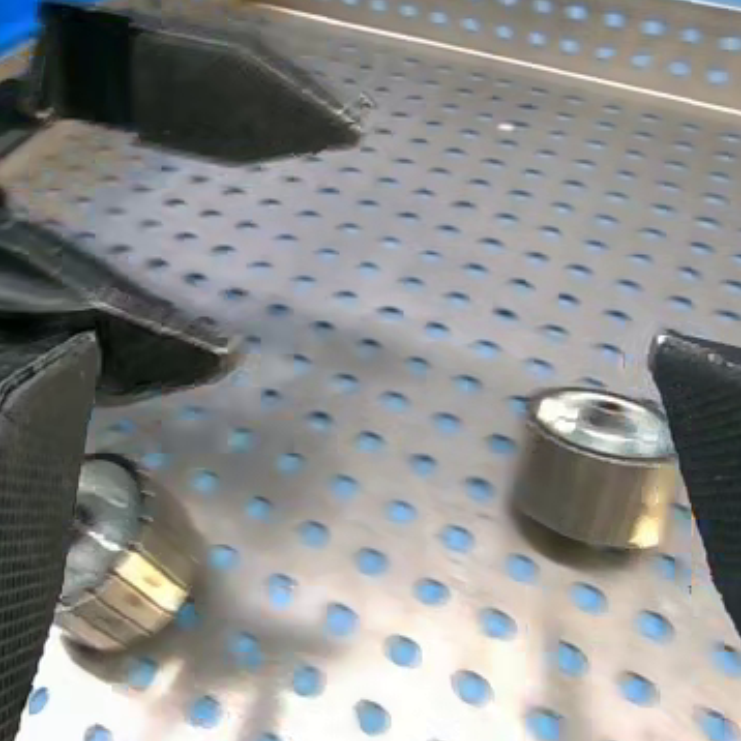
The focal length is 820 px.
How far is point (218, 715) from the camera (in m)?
0.157
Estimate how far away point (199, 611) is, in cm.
17.3
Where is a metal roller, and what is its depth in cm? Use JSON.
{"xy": [595, 479], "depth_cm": 16.7}
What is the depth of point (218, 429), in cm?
20.9
